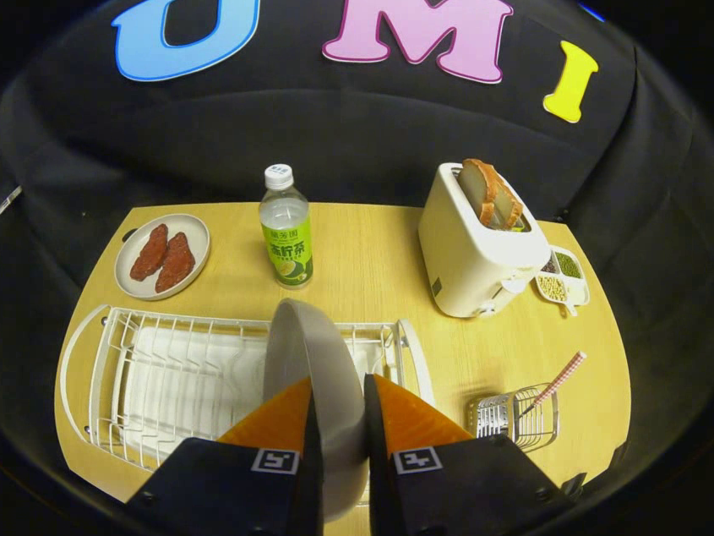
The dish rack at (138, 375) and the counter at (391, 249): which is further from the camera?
counter

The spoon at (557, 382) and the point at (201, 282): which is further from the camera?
point at (201, 282)

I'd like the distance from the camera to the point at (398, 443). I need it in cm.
8

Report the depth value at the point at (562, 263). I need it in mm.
483

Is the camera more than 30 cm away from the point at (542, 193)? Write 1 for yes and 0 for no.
1

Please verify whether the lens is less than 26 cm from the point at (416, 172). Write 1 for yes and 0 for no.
0

